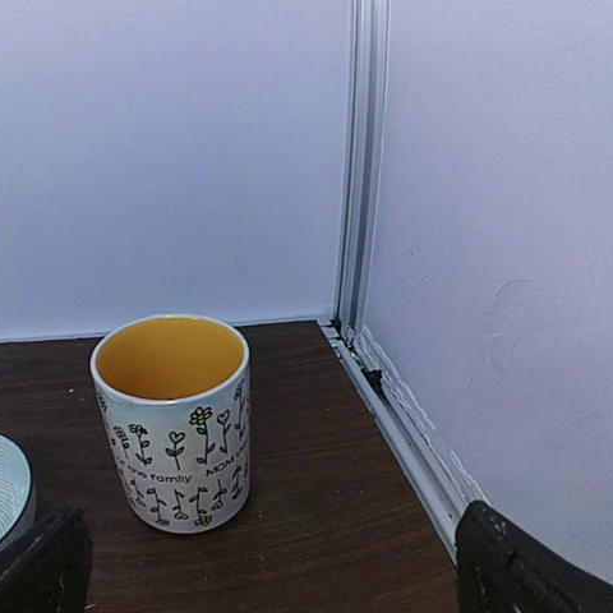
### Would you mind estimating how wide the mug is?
8.0 cm.

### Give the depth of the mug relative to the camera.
20.2 cm.

